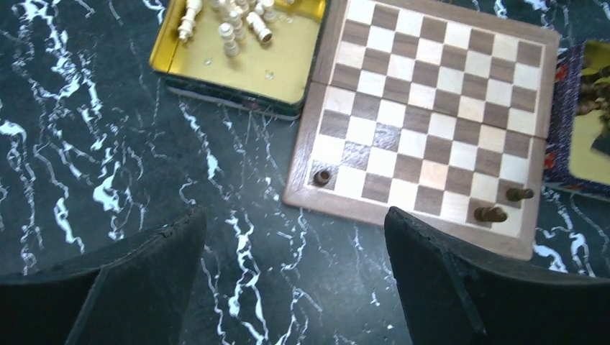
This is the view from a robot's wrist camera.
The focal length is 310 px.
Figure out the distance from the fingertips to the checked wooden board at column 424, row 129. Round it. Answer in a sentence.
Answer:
The gap between the jaw tips and the checked wooden board at column 424, row 129 is about 10 inches.
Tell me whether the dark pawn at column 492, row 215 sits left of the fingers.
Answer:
no
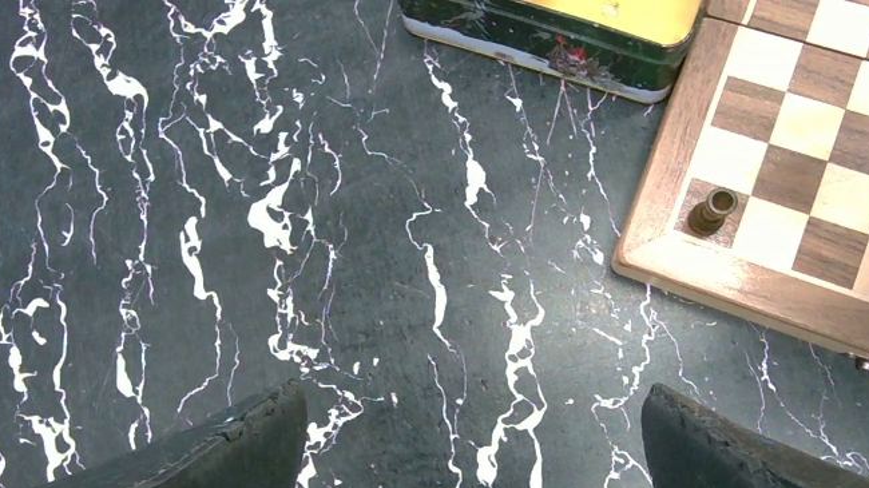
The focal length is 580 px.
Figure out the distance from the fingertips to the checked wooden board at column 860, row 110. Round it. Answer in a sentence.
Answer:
The gap between the jaw tips and the checked wooden board at column 860, row 110 is about 11 inches.
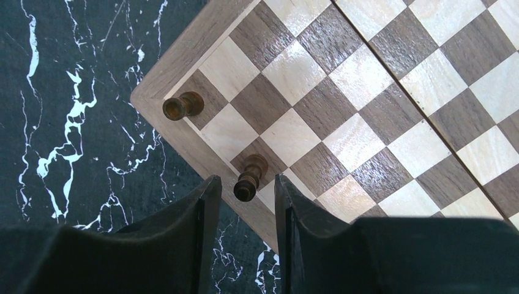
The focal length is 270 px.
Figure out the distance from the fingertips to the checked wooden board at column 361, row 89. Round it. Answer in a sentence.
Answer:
The gap between the jaw tips and the checked wooden board at column 361, row 89 is about 4 inches.
